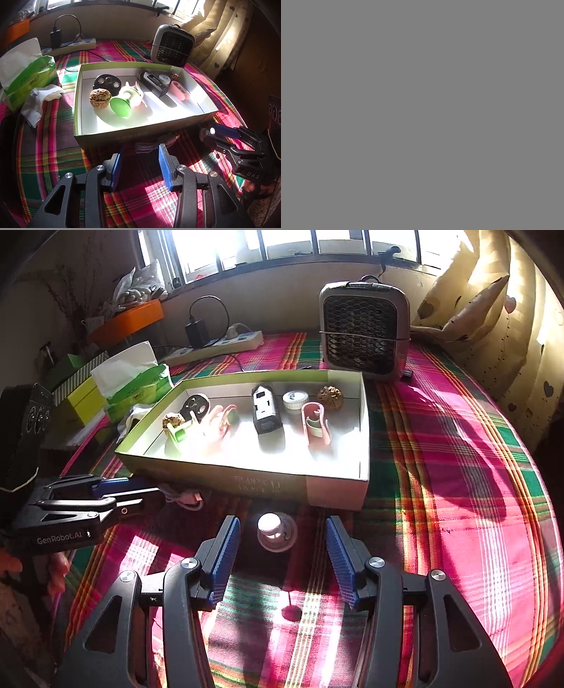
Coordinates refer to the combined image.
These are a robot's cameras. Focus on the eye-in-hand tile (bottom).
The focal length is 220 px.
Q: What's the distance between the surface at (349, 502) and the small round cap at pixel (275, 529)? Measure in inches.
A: 2.1 inches
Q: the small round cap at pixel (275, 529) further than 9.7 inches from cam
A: No
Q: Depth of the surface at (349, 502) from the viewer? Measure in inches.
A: 5.3 inches
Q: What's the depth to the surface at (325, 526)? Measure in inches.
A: 5.5 inches
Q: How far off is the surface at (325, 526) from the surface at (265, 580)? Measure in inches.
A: 2.1 inches
